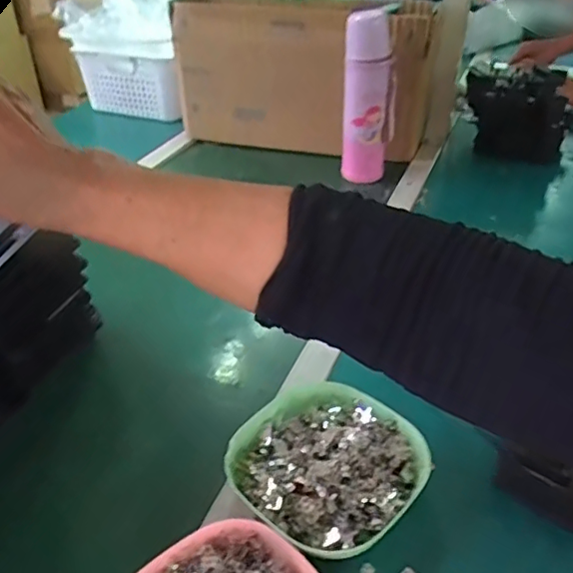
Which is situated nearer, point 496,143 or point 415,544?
point 415,544

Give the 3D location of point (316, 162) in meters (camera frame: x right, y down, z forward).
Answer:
(0.050, -0.202, 0.936)

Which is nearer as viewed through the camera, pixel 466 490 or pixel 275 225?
pixel 275 225

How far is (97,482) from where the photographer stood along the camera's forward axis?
62.8cm

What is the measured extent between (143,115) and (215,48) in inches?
10.77

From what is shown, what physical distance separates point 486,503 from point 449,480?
0.031 meters

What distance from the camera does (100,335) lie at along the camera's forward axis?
64.9 centimetres

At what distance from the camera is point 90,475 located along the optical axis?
2.044ft

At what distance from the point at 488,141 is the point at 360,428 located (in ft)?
2.342

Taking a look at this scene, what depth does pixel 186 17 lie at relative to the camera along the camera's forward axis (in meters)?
0.896

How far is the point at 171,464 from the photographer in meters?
0.681

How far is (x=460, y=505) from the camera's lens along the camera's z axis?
43.7 centimetres

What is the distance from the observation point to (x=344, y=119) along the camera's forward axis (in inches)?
33.83

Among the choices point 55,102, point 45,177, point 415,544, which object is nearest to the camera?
point 45,177

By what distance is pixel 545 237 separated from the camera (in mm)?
857

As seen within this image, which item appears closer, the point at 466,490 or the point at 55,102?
the point at 466,490

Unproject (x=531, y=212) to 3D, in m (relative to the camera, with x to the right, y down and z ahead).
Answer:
(0.362, -0.110, 0.851)

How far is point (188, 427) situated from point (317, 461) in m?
0.274

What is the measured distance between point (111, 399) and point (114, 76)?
0.695m

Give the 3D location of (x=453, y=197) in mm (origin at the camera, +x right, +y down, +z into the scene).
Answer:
(291, -156, 1004)

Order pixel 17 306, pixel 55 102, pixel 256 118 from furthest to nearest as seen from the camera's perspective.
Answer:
pixel 55 102
pixel 256 118
pixel 17 306

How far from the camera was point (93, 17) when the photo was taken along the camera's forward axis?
42.71 inches

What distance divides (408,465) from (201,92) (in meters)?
0.729
